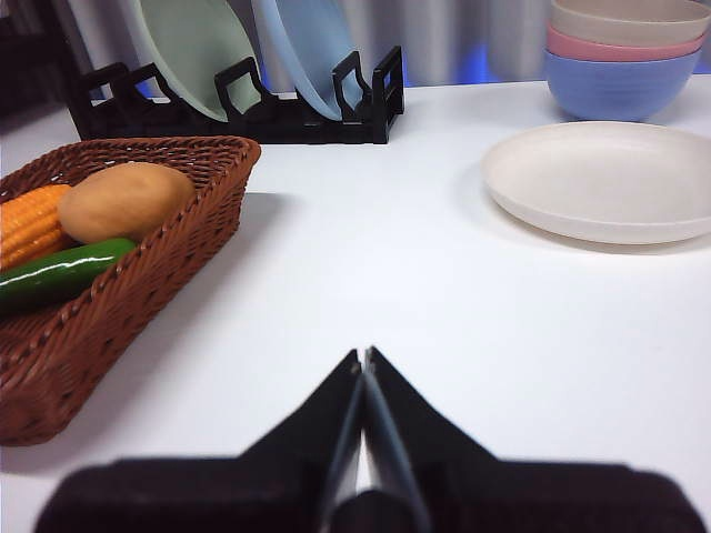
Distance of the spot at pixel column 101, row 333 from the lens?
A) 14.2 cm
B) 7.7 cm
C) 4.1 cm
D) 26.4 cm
D) 26.4 cm
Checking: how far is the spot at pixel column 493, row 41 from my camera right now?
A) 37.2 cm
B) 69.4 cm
B) 69.4 cm
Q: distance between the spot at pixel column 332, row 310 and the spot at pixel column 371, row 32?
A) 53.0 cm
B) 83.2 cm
A) 53.0 cm
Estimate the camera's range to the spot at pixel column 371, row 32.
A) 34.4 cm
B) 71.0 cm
B) 71.0 cm
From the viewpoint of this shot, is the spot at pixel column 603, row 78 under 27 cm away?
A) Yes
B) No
B) No
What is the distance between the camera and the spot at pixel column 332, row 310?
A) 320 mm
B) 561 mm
A) 320 mm
